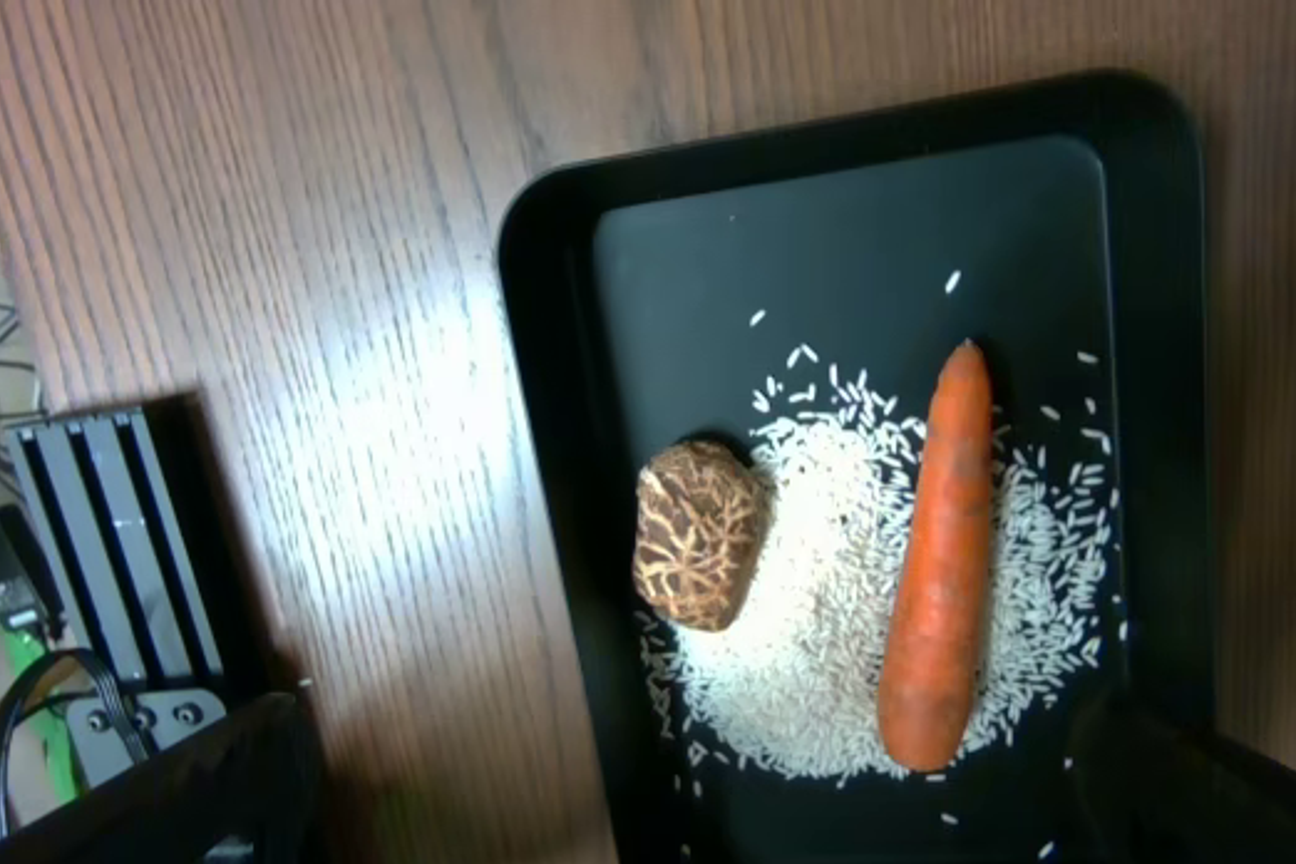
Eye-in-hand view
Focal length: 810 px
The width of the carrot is 2.4 cm.
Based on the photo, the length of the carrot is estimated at 13.1 cm.
